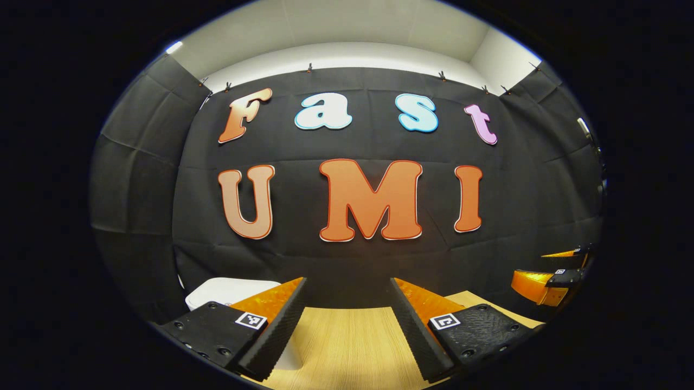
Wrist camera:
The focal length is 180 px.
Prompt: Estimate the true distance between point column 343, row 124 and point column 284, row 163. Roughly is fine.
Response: 30 centimetres

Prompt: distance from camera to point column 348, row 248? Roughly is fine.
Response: 63 centimetres

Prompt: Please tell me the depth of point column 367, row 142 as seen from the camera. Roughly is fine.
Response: 65 centimetres

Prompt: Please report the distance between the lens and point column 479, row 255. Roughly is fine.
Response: 62 centimetres

